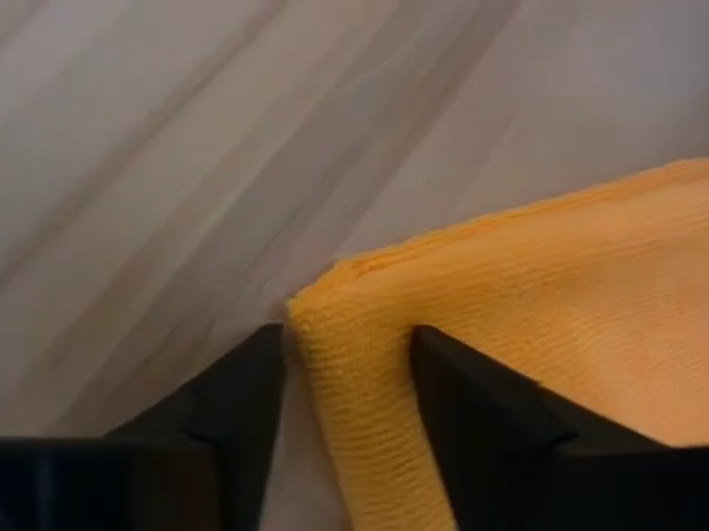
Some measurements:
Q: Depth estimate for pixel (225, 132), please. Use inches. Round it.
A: About 3 inches.
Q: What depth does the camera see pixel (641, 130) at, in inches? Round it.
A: About 6 inches.
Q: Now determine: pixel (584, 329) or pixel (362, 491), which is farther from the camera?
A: Pixel (584, 329).
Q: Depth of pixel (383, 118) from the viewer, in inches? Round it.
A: About 4 inches.
